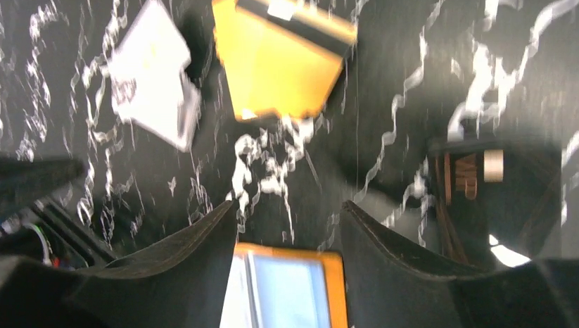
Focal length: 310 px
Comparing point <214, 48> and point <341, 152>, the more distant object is point <214, 48>.
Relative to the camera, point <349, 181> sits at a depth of 8.5 in.
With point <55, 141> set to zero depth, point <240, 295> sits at -4.8 in.
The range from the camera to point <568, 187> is 6.3 in.
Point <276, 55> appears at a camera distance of 7.9 in.
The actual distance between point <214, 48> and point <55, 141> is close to 11.1 in.
